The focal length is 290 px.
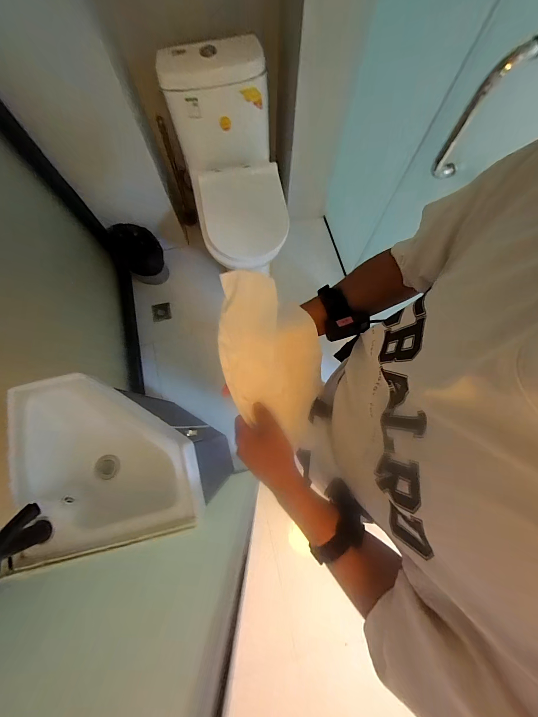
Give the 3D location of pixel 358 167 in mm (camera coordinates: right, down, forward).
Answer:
(353, -755, 1149)

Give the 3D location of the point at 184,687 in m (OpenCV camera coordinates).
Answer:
(-0.111, 0.431, 0.381)

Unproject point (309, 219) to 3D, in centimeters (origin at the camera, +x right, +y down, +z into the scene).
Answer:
(22.4, -77.7, 162.5)

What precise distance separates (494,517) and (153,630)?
51.5 centimetres

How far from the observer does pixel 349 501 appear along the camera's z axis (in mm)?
399

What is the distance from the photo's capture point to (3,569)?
1.819 feet

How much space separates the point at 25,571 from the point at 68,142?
1.369m

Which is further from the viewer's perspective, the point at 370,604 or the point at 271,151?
the point at 271,151

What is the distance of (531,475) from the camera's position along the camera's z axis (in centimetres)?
15.6

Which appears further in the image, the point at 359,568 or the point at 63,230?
the point at 63,230

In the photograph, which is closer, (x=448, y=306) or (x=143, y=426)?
(x=448, y=306)

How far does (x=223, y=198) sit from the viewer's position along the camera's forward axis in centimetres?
139.6

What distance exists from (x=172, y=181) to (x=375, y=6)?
1.124 metres

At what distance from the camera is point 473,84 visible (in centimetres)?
63.6

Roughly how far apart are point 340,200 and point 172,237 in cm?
89.7

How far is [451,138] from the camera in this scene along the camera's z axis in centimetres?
59.5

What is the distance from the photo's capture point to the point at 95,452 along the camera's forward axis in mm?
716

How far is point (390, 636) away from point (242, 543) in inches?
14.72

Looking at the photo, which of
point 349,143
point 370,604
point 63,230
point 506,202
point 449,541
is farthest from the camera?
point 63,230

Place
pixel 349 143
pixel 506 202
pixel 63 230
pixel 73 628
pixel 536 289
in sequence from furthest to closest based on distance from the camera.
1. pixel 63 230
2. pixel 349 143
3. pixel 73 628
4. pixel 506 202
5. pixel 536 289

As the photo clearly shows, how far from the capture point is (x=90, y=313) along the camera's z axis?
4.439 ft

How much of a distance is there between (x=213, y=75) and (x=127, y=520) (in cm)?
133.2

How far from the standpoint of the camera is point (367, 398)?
14.04 inches
